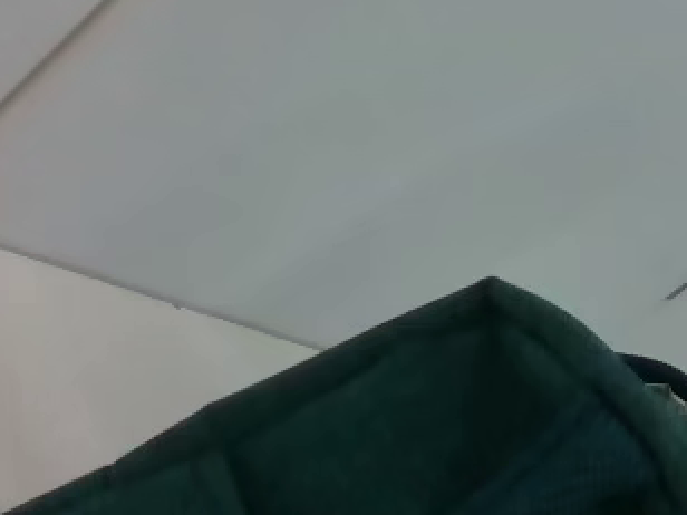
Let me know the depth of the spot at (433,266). That's 0.566 metres.
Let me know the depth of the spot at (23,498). That's 0.393 metres.
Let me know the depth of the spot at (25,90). That's 0.407 metres.
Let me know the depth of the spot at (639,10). That's 0.480 metres.
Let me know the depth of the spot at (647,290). That's 0.657 metres.
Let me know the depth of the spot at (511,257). That's 0.582 metres.
